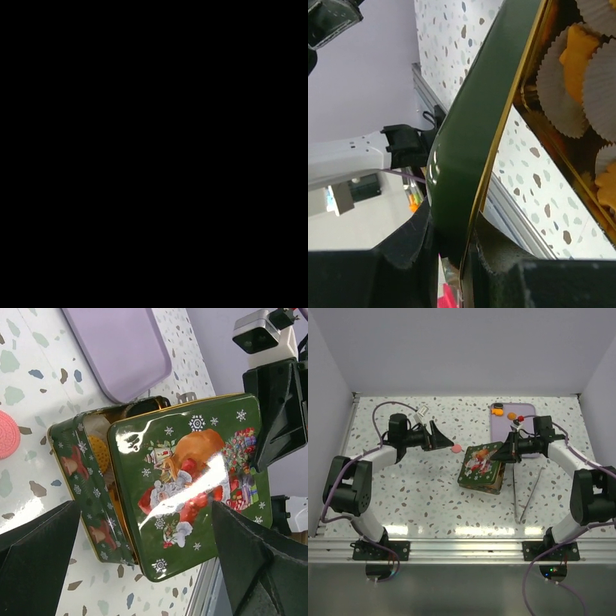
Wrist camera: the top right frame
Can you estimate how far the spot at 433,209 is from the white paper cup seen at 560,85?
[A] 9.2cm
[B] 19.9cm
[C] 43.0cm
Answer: B
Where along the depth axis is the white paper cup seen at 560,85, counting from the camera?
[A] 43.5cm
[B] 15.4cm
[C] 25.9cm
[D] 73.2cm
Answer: C
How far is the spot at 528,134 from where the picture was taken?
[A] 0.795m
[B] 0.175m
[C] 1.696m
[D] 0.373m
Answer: D
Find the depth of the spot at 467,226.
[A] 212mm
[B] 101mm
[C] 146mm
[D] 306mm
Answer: B
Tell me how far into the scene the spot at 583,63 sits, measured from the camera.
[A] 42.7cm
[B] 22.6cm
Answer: B
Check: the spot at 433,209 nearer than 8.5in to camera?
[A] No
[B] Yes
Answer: B
